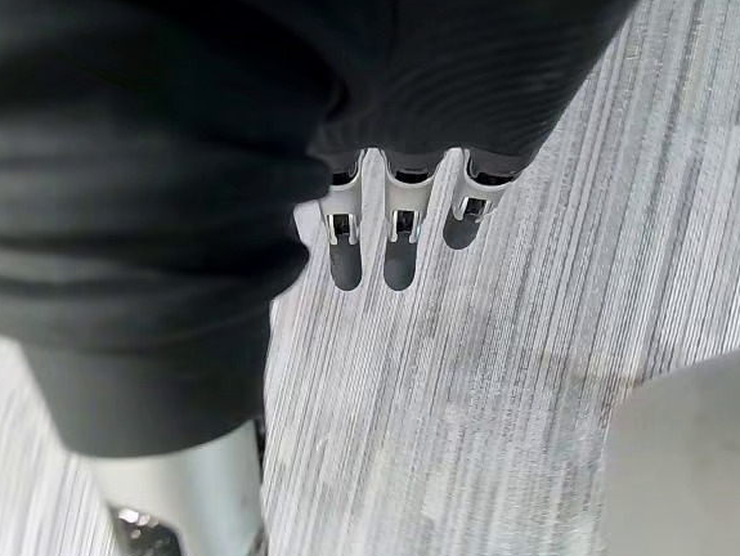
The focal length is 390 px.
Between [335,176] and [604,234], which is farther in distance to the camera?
[604,234]

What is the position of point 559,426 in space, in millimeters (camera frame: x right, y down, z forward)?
(231, 181, 461)

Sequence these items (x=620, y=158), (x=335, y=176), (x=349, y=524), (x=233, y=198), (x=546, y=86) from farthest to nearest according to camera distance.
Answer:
(x=349, y=524)
(x=620, y=158)
(x=335, y=176)
(x=546, y=86)
(x=233, y=198)

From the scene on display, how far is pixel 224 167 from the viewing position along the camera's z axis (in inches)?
1.99

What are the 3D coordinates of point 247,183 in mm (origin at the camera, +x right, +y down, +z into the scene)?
(-17, -13, 54)

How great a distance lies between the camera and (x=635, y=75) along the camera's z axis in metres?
0.481

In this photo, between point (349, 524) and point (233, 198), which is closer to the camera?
point (233, 198)

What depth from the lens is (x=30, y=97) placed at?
41 mm

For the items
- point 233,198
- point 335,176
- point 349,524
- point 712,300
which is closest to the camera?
point 233,198

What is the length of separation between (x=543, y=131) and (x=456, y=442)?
0.503 m

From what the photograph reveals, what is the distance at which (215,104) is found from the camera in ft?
0.156

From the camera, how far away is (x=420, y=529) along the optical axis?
525 millimetres

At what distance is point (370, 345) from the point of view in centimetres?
60.8

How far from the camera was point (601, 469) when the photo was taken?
1.417 feet

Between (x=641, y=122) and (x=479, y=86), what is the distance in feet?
1.708

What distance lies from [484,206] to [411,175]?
0.118 feet

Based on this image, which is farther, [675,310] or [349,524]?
[349,524]

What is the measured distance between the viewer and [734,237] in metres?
0.411

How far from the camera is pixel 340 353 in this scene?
635 millimetres

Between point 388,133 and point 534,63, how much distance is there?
31 mm

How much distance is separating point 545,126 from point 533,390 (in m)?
0.461

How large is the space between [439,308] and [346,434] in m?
0.251

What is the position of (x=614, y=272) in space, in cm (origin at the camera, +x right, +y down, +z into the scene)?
(29.0, -0.7, 45.9)
